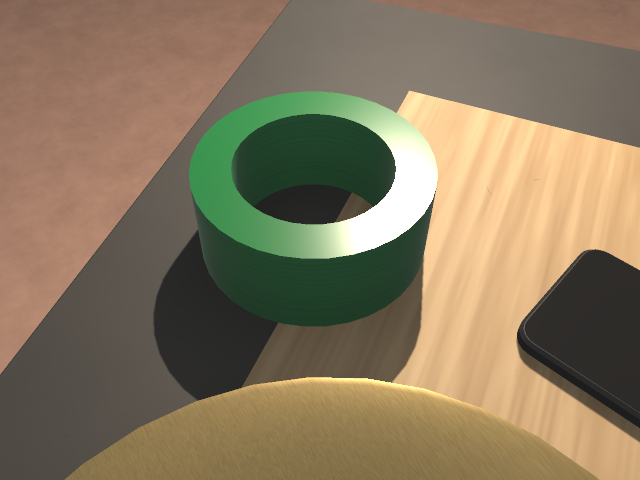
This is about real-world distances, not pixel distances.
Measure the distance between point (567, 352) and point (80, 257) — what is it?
1098mm

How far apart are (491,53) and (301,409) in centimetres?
30.4

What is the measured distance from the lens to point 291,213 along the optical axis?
1.162ft

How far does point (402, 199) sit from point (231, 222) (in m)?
0.075

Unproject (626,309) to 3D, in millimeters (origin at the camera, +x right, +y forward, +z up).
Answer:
(139, 303, -32)

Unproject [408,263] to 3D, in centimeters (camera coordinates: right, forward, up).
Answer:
(4.0, 30.3, -1.1)

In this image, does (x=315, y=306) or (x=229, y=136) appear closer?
(x=315, y=306)

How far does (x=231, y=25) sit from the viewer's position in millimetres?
1786

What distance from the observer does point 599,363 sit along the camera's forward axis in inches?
11.17

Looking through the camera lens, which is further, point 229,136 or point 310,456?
point 229,136

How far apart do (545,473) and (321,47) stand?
0.319m

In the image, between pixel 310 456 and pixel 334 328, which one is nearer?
pixel 310 456

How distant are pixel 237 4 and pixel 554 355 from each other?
5.764ft

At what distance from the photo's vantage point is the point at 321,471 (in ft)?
0.819

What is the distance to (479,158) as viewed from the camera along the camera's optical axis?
38.4 cm

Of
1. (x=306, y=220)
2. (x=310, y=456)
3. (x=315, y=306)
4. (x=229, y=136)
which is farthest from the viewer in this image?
(x=306, y=220)

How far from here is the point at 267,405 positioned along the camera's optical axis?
0.860 ft

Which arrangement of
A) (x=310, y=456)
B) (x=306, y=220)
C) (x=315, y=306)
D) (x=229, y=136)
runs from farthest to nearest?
(x=306, y=220)
(x=229, y=136)
(x=315, y=306)
(x=310, y=456)

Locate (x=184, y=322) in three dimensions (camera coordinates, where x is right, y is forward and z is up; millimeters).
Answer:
(-62, 307, -38)

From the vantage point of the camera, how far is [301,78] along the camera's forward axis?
0.437 metres

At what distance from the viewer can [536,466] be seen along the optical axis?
24.7 centimetres

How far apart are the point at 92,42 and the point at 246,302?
1616 mm

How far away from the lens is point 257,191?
0.352 m
